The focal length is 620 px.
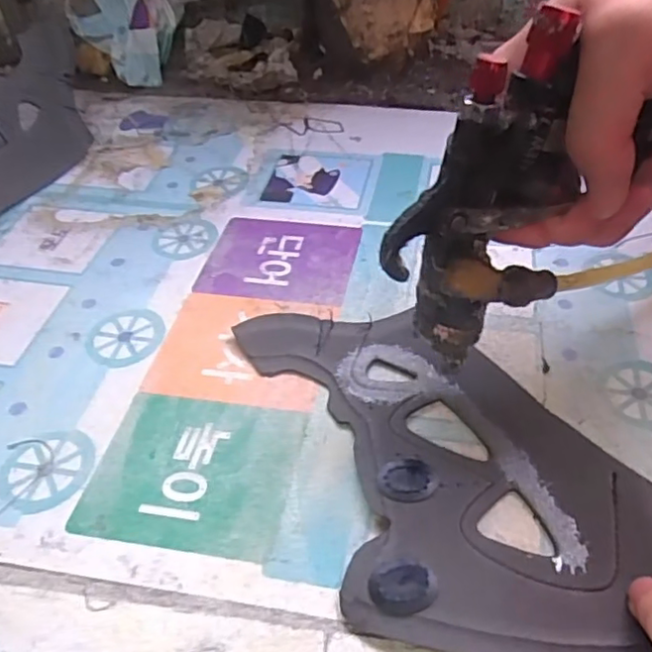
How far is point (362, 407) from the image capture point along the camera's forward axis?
0.928 feet

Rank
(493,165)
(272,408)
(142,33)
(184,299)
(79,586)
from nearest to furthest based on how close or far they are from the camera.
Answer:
(493,165), (79,586), (272,408), (184,299), (142,33)

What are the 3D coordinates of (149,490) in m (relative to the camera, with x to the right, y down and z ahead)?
(-0.074, 0.070, 0.267)

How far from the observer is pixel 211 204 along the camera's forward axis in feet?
1.36

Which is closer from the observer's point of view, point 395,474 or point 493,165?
point 493,165

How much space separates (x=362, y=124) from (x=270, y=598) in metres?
0.36

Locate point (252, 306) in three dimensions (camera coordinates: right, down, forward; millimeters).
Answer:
(-39, -11, 340)

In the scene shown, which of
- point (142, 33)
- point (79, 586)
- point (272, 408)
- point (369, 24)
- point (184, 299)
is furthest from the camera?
point (142, 33)

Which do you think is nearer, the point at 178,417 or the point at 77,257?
the point at 178,417

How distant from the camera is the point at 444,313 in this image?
0.25m

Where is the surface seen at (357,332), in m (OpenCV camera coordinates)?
(0.017, 0.003, 0.315)

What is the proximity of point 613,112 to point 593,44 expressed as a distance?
0.077 feet

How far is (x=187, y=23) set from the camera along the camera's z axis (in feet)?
2.03

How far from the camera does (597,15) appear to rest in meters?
0.19

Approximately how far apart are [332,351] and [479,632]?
0.472 feet

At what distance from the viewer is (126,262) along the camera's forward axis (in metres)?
0.38

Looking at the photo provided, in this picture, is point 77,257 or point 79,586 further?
point 77,257

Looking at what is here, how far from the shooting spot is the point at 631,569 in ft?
0.72

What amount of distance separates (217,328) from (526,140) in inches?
7.28

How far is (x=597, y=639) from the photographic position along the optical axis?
20.7 cm

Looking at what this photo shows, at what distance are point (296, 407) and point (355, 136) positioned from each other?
25.3 centimetres

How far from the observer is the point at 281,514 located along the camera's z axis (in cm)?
25.4

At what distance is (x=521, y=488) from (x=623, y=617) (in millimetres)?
58
